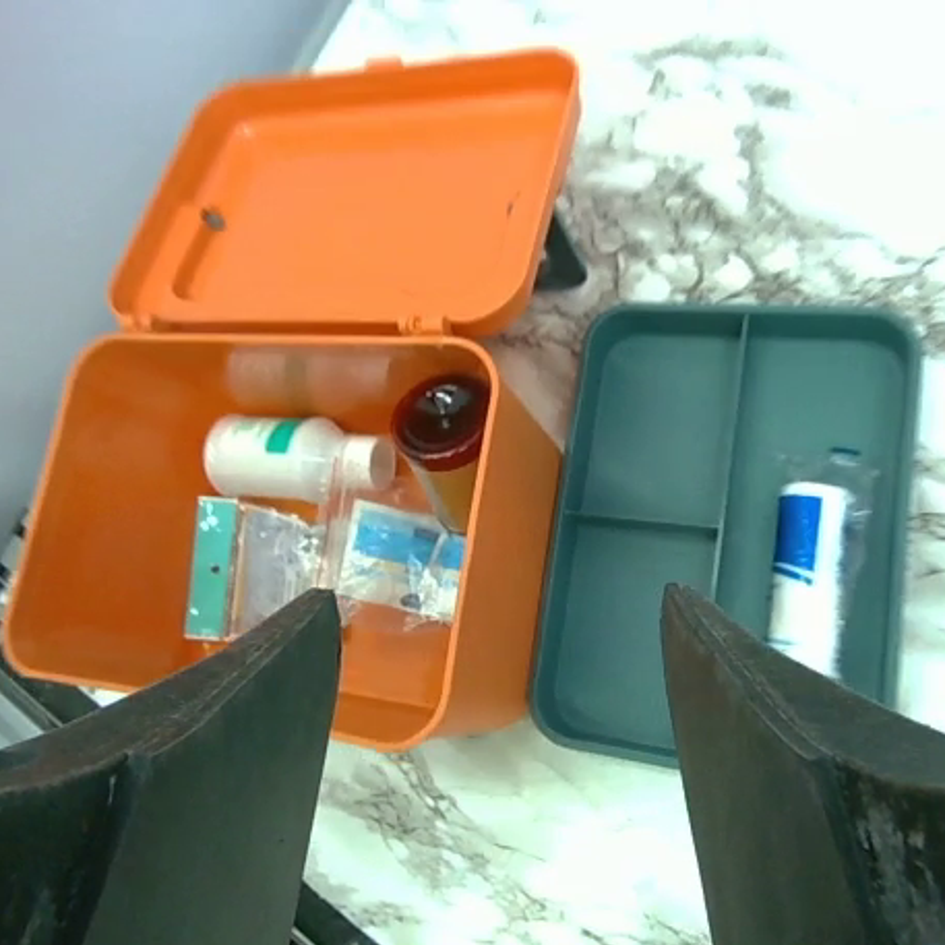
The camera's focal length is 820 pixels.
With respect to the fingers, the tray seen at column 697, row 398 is located on the right.
With respect to the fingers, the small cap seen at column 367, row 455 is located on the left.
With respect to the fingers, the bottle seen at column 257, row 455 is located on the left.
In the pointing direction, the distance still to close between the jaws and the small cap seen at column 367, row 455 is 8.1 inches.
The axial distance from the jaws to the tray seen at column 697, row 398 is 8.8 inches.
The forward distance from the fingertips along the gripper's pointing direction to the bottle seen at column 257, row 455 is 8.4 inches.
